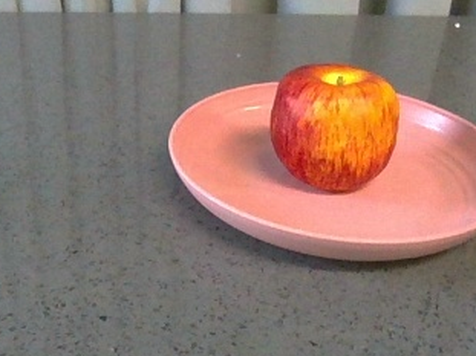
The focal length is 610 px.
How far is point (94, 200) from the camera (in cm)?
35.4
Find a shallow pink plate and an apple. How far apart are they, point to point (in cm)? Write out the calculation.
Shallow pink plate: at (446, 184), depth ~ 35.5 cm
Apple: at (334, 112), depth ~ 31.7 cm
Offset across the image ~ 8.4 cm
Depth offset = 35.5 - 31.7 = 3.8 cm
Total distance = sqrt(offset across the image**2 + depth offset**2) = sqrt(8.4**2 + 3.8**2) = 9.2 cm
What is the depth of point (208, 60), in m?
0.576
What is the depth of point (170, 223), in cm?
33.2
